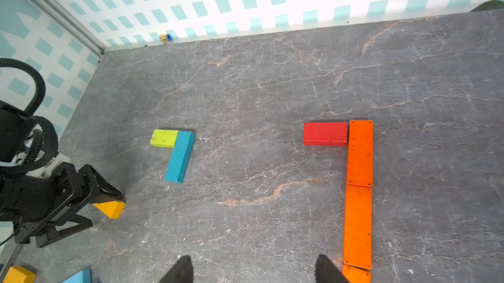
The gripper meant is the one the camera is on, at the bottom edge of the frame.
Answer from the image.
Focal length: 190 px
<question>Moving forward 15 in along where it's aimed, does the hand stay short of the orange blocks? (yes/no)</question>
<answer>no</answer>
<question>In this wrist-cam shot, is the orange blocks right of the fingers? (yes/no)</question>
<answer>yes</answer>
